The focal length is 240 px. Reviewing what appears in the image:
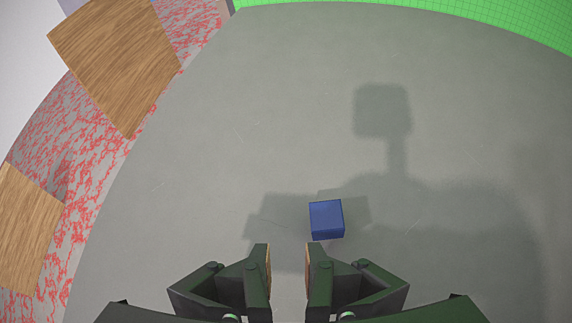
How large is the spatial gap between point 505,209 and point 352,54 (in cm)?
21.7

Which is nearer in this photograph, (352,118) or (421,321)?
(421,321)

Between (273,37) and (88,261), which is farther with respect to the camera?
(273,37)

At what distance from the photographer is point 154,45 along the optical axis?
53.99 inches

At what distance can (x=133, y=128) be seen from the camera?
1.335 metres

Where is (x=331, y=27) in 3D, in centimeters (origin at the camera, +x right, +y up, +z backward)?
(6.3, 18.4, -29.4)

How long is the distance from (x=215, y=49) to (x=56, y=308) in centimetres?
157.6

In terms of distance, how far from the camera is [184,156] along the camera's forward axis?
0.200 meters

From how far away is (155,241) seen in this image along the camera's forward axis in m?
0.159

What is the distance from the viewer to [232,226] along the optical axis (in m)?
0.158

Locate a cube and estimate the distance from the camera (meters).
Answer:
[326,220], 0.132 meters

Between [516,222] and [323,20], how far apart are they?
33.5 centimetres

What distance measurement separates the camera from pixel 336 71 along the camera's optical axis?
0.234m

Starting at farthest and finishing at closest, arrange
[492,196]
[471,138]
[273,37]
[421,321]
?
[273,37], [471,138], [492,196], [421,321]

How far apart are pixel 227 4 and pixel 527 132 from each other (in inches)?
74.52

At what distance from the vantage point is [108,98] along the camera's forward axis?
1.107 m

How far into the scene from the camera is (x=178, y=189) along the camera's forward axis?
0.596ft

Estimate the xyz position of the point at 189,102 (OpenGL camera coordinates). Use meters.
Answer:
(-0.104, 0.064, -0.243)
